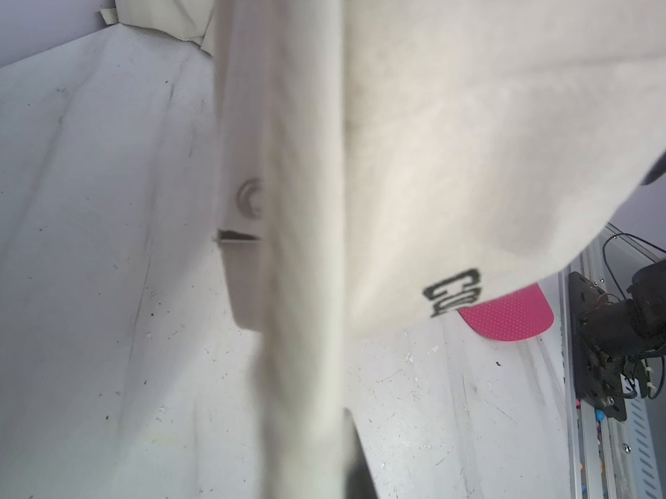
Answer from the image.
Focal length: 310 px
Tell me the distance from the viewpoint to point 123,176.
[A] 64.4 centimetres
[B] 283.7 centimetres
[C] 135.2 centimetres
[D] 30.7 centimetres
[D]
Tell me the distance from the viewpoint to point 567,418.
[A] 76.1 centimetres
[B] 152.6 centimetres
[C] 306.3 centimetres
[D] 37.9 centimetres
[D]
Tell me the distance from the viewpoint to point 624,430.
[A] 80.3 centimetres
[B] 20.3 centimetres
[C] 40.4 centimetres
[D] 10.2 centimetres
[C]
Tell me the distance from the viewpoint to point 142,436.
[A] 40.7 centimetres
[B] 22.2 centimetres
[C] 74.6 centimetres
[B]
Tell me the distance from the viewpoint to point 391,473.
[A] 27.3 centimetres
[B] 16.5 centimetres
[A]
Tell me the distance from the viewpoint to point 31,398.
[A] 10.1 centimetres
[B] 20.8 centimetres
[B]
